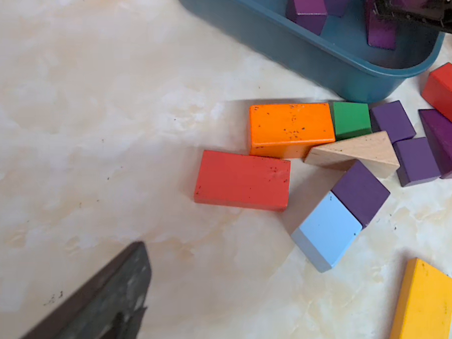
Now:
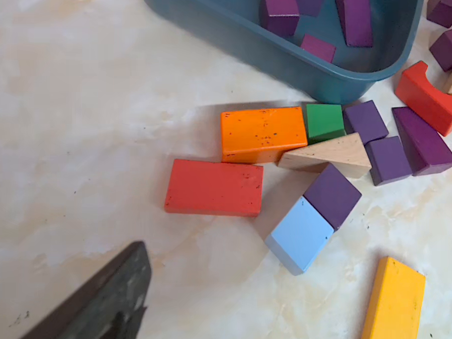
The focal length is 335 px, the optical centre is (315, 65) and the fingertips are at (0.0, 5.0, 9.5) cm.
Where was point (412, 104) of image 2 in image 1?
[440, 106]
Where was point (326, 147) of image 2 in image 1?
[354, 144]
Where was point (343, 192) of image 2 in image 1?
[372, 188]
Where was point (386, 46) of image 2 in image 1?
[413, 46]
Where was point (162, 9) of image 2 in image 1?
[194, 6]
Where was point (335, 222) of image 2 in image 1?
[363, 219]
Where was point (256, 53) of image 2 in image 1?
[284, 50]
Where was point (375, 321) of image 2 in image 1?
[404, 324]
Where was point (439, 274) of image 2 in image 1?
out of view
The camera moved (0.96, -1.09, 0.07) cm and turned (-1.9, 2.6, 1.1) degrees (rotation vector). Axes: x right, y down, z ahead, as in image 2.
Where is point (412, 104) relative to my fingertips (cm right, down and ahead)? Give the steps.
Same point in image 1: (440, 106)
Lens distortion: small
With the camera's turn undone = (440, 106) rotated by (1.9, -2.6, -1.1) degrees = (423, 92)
Shift in y = 92 − 104 = -12 px
Pixels from centre = 92 − 65 = 27 px
Depth = (focal length × move down − pixels from centre × move ahead) ÷ shift = (335 × (-1.09) − 27 × 0.07) ÷ (-12) = (-365.15 − 1.89) ÷ (-12) = -367.04 ÷ (-12) = 30.6 cm
Right of the camera ≈ 8.9 cm
Down from the camera ≈ 3.3 cm
Offset = (right, down, depth) − fingertips = (8.9, 3.3, 30.6) − (0.0, 5.0, 9.5) = (8.9, -1.7, 21.1) cm
Between the fingers? no
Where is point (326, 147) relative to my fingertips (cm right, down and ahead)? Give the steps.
Same point in image 1: (354, 144)
Lens distortion: small
With the camera's turn undone = (354, 144) rotated by (1.9, -2.6, -1.1) degrees = (340, 131)
Shift in y = 131 − 147 = -16 px
Pixels from centre = 131 − 65 = 66 px
Depth = (focal length × move down − pixels from centre × move ahead) ÷ shift = (335 × (-1.09) − 66 × 0.07) ÷ (-16) = (-365.15 − 4.62) ÷ (-16) = -369.77 ÷ (-16) = 23.1 cm
Right of the camera ≈ 0.8 cm
Down from the camera ≈ 5.3 cm
Offset = (right, down, depth) − fingertips = (0.8, 5.3, 23.1) − (0.0, 5.0, 9.5) = (0.8, 0.3, 13.6) cm
Between the fingers? no
